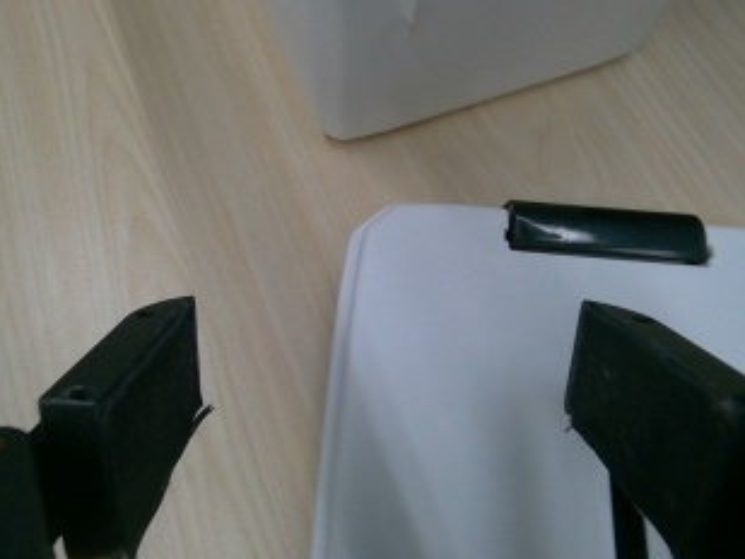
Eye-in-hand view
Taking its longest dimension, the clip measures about 7 cm.
